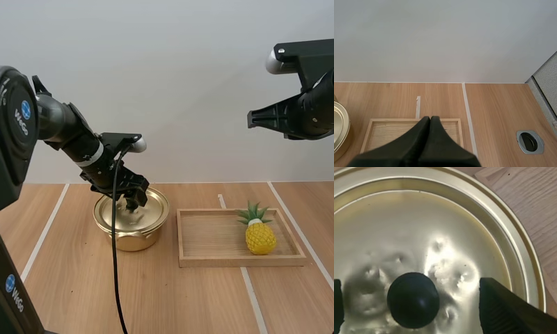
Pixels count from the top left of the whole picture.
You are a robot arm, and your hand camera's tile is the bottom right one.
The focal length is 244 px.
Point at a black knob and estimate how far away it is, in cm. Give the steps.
Location: (412, 299)
Edges: (413, 272), (413, 328)
Size in pixels = 328 - 272 = 56 px
Physical size ≈ 2.6 cm
Depth = focal length * physical size / size in pixels = 244 * 2.6 / 56 = 11.3 cm
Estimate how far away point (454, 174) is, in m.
0.157
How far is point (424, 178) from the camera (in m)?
0.155
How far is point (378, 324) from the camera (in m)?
0.130
